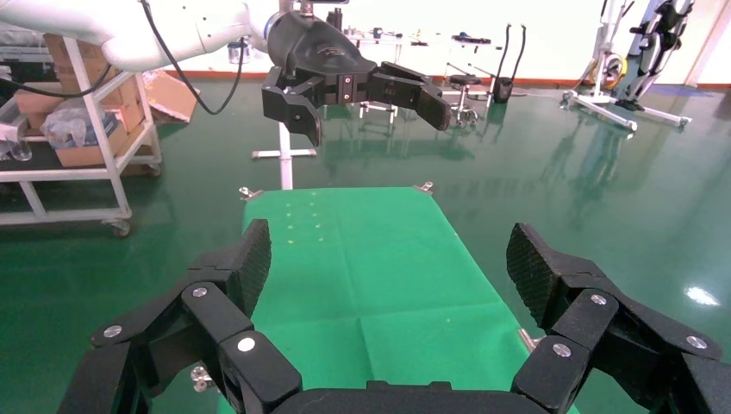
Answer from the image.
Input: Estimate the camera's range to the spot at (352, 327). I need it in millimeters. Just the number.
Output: 827
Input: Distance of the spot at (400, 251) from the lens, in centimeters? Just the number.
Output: 104.3
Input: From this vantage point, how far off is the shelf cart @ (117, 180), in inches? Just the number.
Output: 78.0
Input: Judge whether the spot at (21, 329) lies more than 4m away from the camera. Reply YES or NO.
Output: NO
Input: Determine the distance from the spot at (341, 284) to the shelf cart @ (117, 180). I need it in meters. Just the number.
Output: 1.675
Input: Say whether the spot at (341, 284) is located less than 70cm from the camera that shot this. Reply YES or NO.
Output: NO
